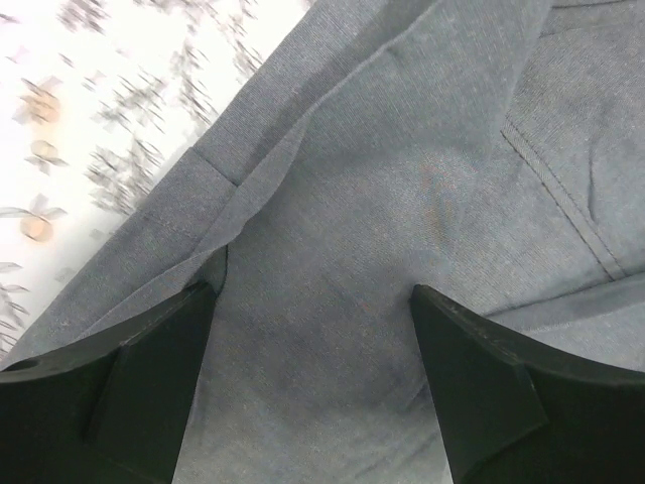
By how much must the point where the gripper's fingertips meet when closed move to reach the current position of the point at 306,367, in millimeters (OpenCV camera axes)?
(-2, 29, 3)

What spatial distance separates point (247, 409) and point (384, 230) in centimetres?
8.8

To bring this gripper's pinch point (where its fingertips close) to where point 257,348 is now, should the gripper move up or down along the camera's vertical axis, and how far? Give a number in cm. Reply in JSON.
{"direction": "down", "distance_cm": 2.1}

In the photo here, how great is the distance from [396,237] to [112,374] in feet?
0.329

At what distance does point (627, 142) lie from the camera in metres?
0.154

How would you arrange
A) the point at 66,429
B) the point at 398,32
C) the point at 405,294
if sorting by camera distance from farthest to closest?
1. the point at 405,294
2. the point at 398,32
3. the point at 66,429

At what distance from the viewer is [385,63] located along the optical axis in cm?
12.9

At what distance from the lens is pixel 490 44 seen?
0.133m

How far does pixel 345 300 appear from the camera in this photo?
147 mm

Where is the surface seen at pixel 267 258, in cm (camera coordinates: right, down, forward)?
(-1.7, 0.5, 14.3)

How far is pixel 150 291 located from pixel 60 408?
0.250 feet

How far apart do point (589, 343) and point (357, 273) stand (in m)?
0.106

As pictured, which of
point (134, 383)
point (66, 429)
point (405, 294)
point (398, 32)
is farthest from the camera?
point (405, 294)

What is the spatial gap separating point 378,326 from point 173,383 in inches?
2.98

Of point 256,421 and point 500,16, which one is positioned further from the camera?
point 256,421

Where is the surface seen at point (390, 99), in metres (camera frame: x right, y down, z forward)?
(0.025, -0.049, 0.131)

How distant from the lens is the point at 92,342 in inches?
3.50

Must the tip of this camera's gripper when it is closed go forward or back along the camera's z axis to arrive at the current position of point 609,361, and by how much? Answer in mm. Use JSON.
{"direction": "forward", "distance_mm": 20}

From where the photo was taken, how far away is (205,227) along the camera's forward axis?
5.45 inches

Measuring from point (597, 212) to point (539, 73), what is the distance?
0.201 feet

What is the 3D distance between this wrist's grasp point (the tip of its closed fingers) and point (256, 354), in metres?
0.031

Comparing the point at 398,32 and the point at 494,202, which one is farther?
the point at 494,202

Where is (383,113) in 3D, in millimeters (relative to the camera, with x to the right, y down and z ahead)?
(23, -44, 132)

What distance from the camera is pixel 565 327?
0.160 metres

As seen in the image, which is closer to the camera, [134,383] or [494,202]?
[134,383]

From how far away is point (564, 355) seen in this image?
82 mm

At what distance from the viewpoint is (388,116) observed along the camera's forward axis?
133 mm
